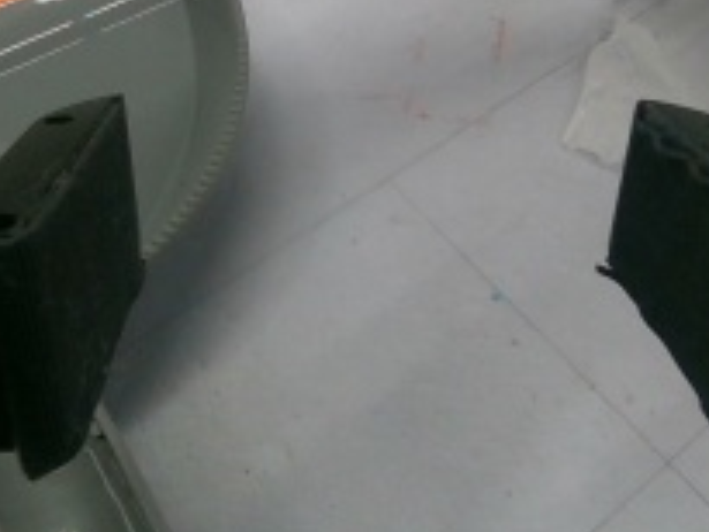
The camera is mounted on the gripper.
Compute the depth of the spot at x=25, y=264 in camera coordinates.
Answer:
8 cm.
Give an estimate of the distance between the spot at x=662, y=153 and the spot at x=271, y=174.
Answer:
12 cm.
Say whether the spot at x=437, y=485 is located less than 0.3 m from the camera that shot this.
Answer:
Yes.
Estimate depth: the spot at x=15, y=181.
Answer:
9 cm.
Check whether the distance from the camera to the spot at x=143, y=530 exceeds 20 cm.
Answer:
No.
